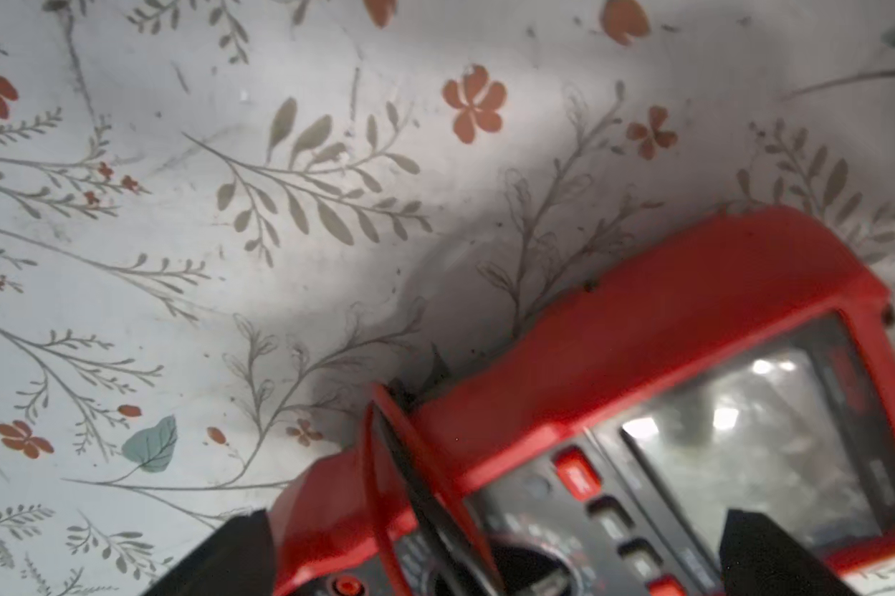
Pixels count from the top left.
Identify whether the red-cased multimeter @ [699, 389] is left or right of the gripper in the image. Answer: right
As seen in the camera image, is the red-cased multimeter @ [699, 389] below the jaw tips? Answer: no
